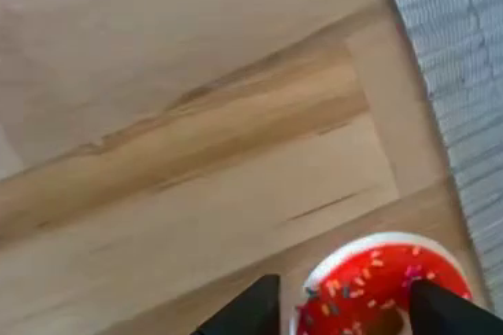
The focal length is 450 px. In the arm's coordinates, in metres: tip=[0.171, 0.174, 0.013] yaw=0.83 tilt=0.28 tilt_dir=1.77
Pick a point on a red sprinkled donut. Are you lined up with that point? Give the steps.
Red sprinkled donut: pixel (370, 328)
Where the gripper would land: (352, 296)
Offset right in the picture: about 0.005 m
Offset up in the picture: about -0.009 m
Picture right, in the arm's axes = (cos(yaw), sin(yaw)) = (cos(0.83), sin(0.83)) = (0.675, 0.738)
Picture up, in the arm's axes = (-sin(yaw), cos(yaw)) = (-0.738, 0.675)
Move = offset right * picture right + offset up * picture up = 0.005 * (0.675, 0.738) + (-0.009) * (-0.738, 0.675) = (0.010, -0.002) m
New position = tip + move = (0.171, 0.174) + (0.010, -0.002) = (0.181, 0.172) m
Distance to move = sqrt(0.010^2 + (-0.002)^2) = 0.010 m
Lined up (within 0.02 m)? 0.010 < 0.02, so yes
